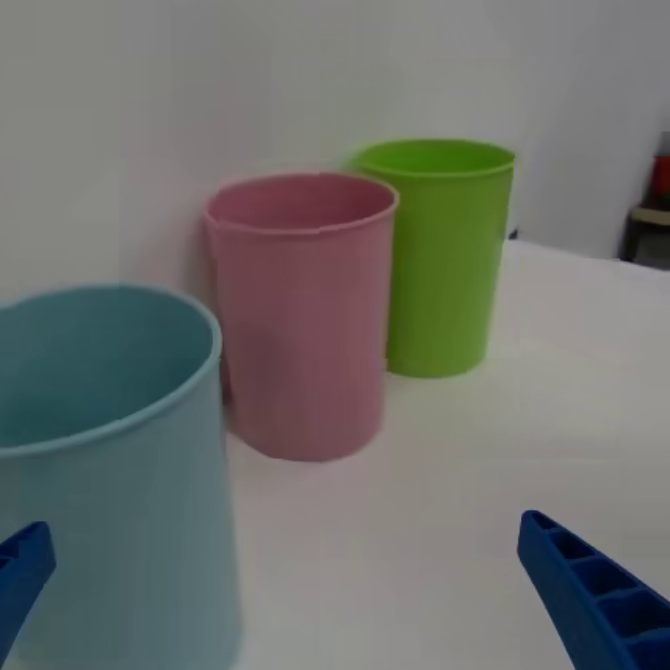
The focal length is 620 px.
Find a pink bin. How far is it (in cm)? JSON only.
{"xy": [302, 329], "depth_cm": 49.7}
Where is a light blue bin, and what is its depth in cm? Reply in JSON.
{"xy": [93, 500], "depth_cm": 26.6}
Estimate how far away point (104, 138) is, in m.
0.46
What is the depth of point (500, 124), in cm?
88.4
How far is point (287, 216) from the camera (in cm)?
59.7
